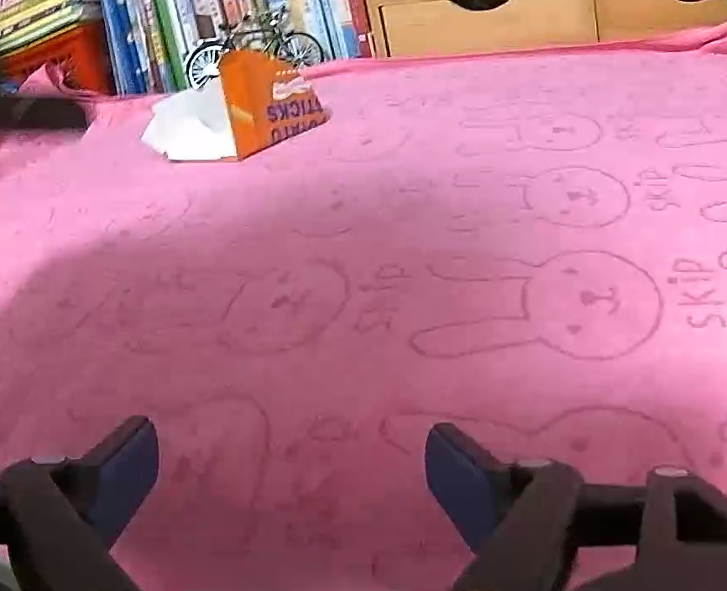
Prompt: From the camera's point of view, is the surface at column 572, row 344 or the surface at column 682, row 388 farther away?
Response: The surface at column 572, row 344.

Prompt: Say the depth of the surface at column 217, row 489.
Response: 20 centimeters.

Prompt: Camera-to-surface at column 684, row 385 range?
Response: 20 centimeters.

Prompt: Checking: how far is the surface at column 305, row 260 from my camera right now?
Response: 32 centimeters.

